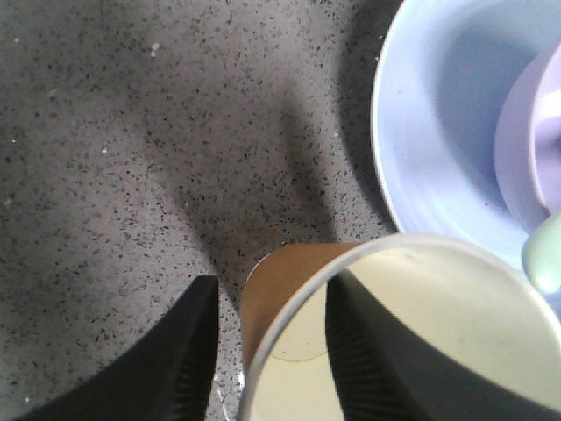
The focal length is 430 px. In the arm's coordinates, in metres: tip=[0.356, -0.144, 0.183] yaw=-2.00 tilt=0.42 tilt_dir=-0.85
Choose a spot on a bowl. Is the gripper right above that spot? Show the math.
Bowl: pixel (529, 126)
Where the gripper would land: (274, 298)
Offset right in the image ≈ 0.124 m
Offset up in the image ≈ 0.060 m
Image right, in the arm's axes = (cos(yaw), sin(yaw)) = (cos(-2.00), sin(-2.00)) = (-0.416, -0.909)
Image up, in the arm's axes = (-sin(yaw), cos(yaw)) = (0.909, -0.416)
Move = offset right × image right + offset up × image up = 0.124 × (-0.416, -0.909) + 0.060 × (0.909, -0.416) = (0.003, -0.138) m
Goal = tip + move = (0.356, -0.144) + (0.003, -0.138) = (0.359, -0.282) m
Length of the move = √(0.003² + (-0.138)²) = 0.138 m
Lined up (within 0.02 m)? 0.138 ≥ 0.02, so no
